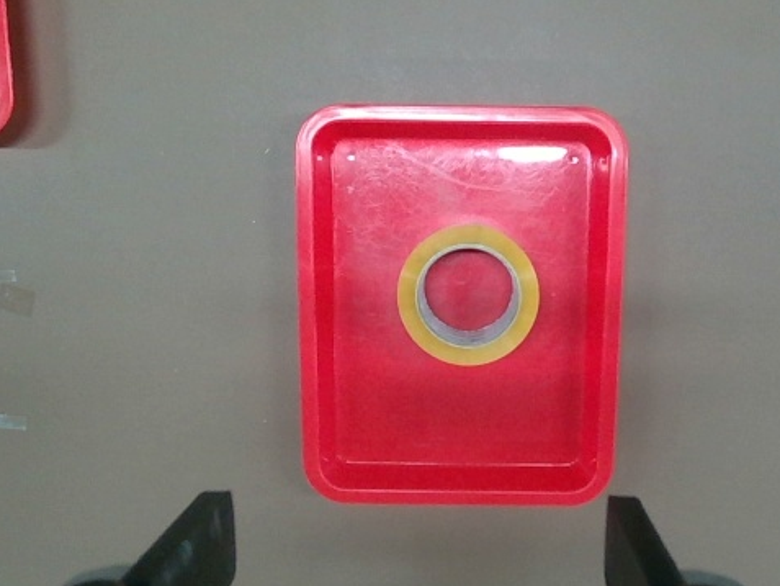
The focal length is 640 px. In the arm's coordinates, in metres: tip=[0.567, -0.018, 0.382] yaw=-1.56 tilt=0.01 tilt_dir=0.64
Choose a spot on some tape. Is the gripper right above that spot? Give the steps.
Tape: at (458, 347)
Where the gripper would land: (455, 303)
Offset right in the image ≈ 0.003 m
Offset up in the image ≈ -0.028 m
Image right, in the arm's axes = (cos(yaw), sin(yaw)) = (cos(-1.56), sin(-1.56)) = (0.011, -1.000)
Image up, in the arm's axes = (-sin(yaw), cos(yaw)) = (1.000, 0.011)
Move = offset right × image right + offset up × image up = 0.003 × (0.011, -1.000) + (-0.028) × (1.000, 0.011) = (-0.028, -0.003) m
New position = tip + move = (0.567, -0.018) + (-0.028, -0.003) = (0.539, -0.021) m
Distance to move = √((-0.028)² + (-0.003)²) = 0.028 m
Lined up (within 0.02 m)? 0.028 ≥ 0.02, so no
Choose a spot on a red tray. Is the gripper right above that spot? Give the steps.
Red tray: at (458, 380)
Where the gripper would land: (455, 303)
Offset right in the image ≈ 0.001 m
Offset up in the image ≈ -0.069 m
Image right, in the arm's axes = (cos(yaw), sin(yaw)) = (cos(-1.56), sin(-1.56)) = (0.011, -1.000)
Image up, in the arm's axes = (-sin(yaw), cos(yaw)) = (1.000, 0.011)
Move = offset right × image right + offset up × image up = 0.001 × (0.011, -1.000) + (-0.069) × (1.000, 0.011) = (-0.069, -0.002) m
New position = tip + move = (0.567, -0.018) + (-0.069, -0.002) = (0.498, -0.020) m
Distance to move = √((-0.069)² + (-0.002)²) = 0.069 m
Lined up (within 0.02 m)? 0.069 ≥ 0.02, so no
